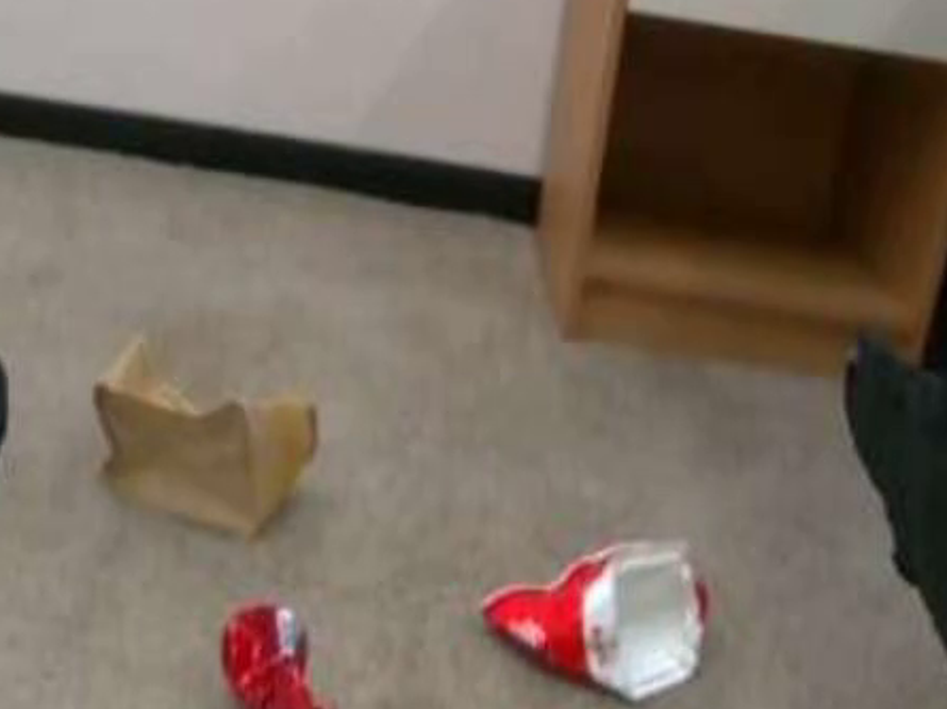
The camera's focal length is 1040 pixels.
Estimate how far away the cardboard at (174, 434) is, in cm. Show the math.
Actual size ≈ 16.4 cm
Edges: (93, 404), (297, 480)
Size in the image = √((297 - 93)² + (480 - 404)²) = 218 px
Distance = focal length × actual size / size in the image = 1040 × 16.4 / 218 = 78.2 cm
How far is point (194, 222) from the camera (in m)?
1.332
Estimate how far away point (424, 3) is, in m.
1.401
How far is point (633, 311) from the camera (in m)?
1.187
